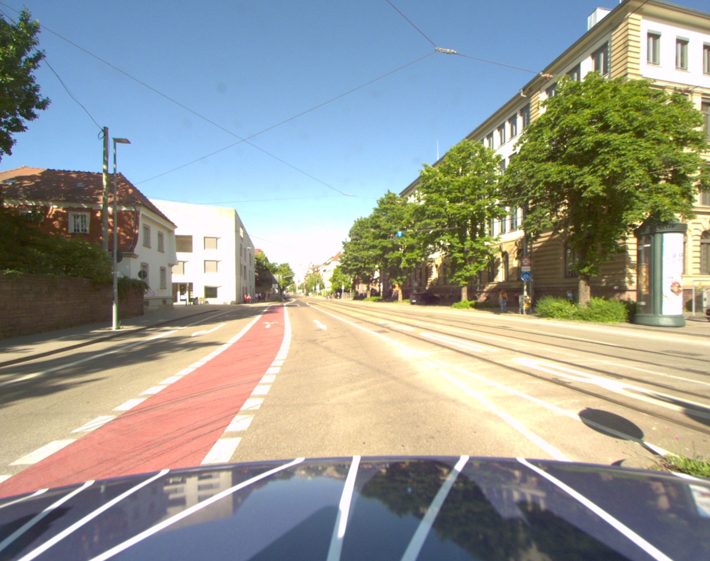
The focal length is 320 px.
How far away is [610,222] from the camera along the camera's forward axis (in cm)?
1512

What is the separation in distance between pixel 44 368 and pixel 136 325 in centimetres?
964

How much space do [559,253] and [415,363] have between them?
23.3 meters

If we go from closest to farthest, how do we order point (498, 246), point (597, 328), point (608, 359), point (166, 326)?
1. point (608, 359)
2. point (597, 328)
3. point (166, 326)
4. point (498, 246)

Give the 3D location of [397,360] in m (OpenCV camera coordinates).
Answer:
(1.05, 1.99, 7.74)

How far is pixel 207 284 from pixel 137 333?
32.1 m

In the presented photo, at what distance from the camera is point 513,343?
9808mm

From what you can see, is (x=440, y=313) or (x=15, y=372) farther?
(x=440, y=313)

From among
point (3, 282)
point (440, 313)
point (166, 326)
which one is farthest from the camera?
point (440, 313)

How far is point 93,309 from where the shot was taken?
1662 cm

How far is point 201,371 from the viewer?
23.6 feet

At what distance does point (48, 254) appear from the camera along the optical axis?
16.4 meters

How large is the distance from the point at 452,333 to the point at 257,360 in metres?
7.52

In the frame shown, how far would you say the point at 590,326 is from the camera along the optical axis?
15.1 meters

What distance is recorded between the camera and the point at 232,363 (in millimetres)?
8042

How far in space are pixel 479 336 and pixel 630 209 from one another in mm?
8884

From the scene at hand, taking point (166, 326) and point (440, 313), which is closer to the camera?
point (166, 326)

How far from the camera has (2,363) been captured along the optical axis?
8326 mm

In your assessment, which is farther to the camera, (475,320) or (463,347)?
(475,320)

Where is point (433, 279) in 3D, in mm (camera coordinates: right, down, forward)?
(11471, -66, 46823)

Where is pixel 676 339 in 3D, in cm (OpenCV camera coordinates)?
(1121, 209, 1096)

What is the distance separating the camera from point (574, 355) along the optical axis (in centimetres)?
819

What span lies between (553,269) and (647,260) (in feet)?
39.6
